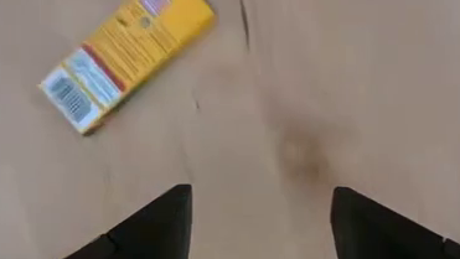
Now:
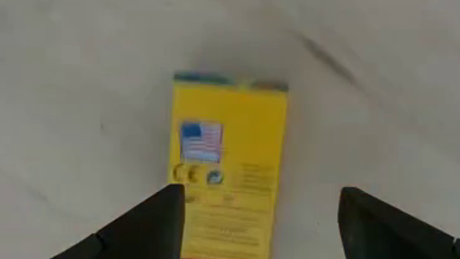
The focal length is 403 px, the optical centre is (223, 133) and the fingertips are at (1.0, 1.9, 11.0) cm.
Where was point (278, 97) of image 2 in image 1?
[207, 8]
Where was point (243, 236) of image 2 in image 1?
[132, 63]
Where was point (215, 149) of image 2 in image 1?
[157, 9]
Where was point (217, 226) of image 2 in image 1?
[124, 47]
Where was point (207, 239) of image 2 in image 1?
[113, 49]
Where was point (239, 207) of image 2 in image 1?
[143, 47]
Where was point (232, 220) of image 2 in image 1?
[133, 50]
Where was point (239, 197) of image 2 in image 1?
[147, 42]
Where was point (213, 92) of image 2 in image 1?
out of view
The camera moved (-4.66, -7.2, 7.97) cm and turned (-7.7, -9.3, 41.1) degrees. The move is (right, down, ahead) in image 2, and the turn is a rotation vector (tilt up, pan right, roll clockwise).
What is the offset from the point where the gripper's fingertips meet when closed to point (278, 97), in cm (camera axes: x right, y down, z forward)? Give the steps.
Same point in image 1: (207, 8)
Lens distortion: small
Without the rotation = (207, 8) rotated by (7.7, 9.3, -41.1) degrees = (167, -27)
Disparity in y = -27 - 97 = -124 px
Pixels from centre = -27 - 133 = -160 px
Depth = (focal length × move down - pixels from centre × move ahead) / disparity = (403 × (-7.2) - (-160) × 7.97) / (-124) = (-2901.6 - (-1275.2)) / (-124) = -1626.4 / (-124) = 13.1 cm
Right of the camera = (x - centre x) × depth / focal length = (278 - 223) × 13.1 / 403 = 1.8 cm
Down from the camera = (y - centre y) × depth / focal length = (97 - 133) × 13.1 / 403 = -1.2 cm
Offset = (right, down, depth) - fingertips = (1.8, -1.2, 13.1) - (1.0, 1.9, 11.0) = (0.8, -3.1, 2.1) cm
Between the fingers? no
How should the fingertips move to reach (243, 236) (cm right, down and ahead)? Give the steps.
Same point in image 1: (132, 63)
Lens distortion: small
Without the rotation = (132, 63) rotated by (7.7, 9.3, -41.1) degrees = (151, 68)
Disparity in y = 68 - 236 = -168 px
Pixels from centre = 68 - 133 = -65 px
Depth = (focal length × move down - pixels from centre × move ahead) / disparity = (403 × (-7.2) - (-65) × 7.97) / (-168) = (-2901.6 - (-518.05)) / (-168) = -2383.55 / (-168) = 14.2 cm
Right of the camera = (x - centre x) × depth / focal length = (243 - 223) × 14.2 / 403 = 0.7 cm
Down from the camera = (y - centre y) × depth / focal length = (236 - 133) × 14.2 / 403 = 3.6 cm
Offset = (right, down, depth) - fingertips = (0.7, 3.6, 14.2) - (1.0, 1.9, 11.0) = (-0.3, 1.7, 3.2) cm
Between the fingers? no
